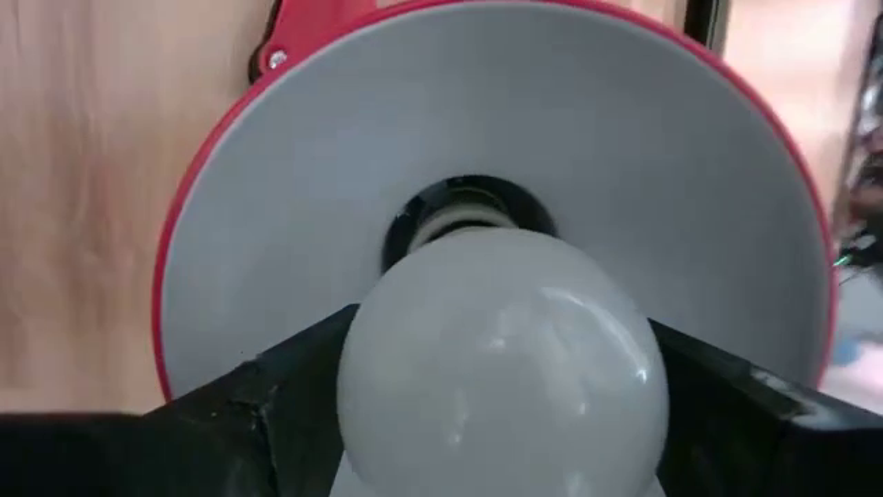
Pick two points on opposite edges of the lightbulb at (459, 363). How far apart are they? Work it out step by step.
Real span: about 5.5 cm
Opposite edges: (341, 363), (661, 363)
Span in the image = 661 - 341 = 320 px
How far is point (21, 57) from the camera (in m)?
0.105
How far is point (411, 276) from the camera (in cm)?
7.7
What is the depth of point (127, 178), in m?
0.124
